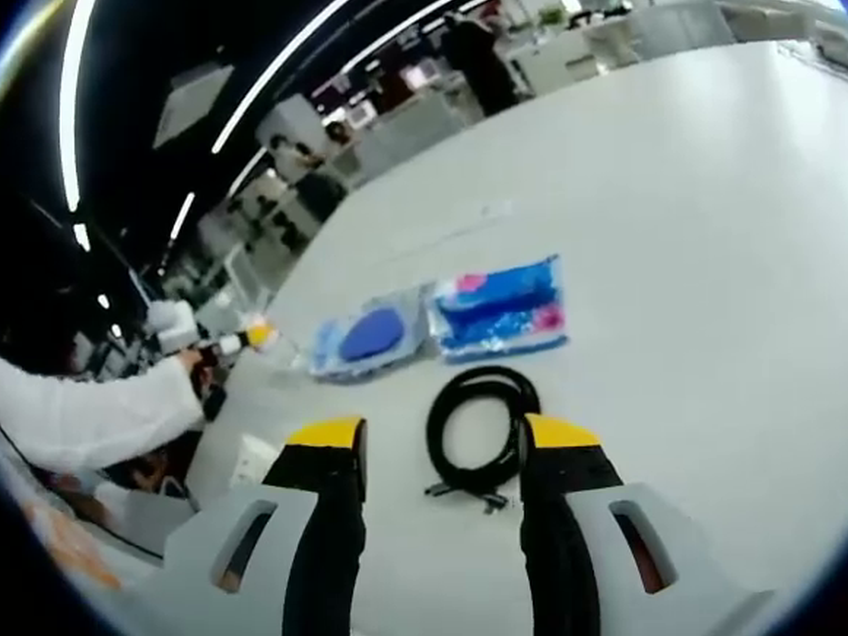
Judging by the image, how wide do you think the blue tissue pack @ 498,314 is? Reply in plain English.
The estimated width of the blue tissue pack @ 498,314 is 13.1 centimeters.
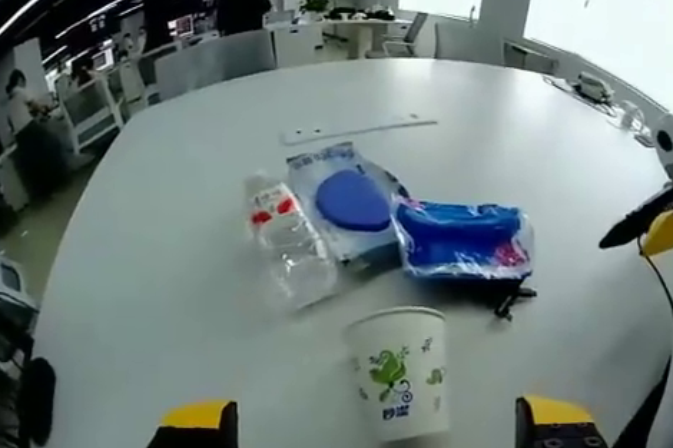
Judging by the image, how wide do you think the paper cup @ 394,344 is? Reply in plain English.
The estimated width of the paper cup @ 394,344 is 5.9 centimeters.
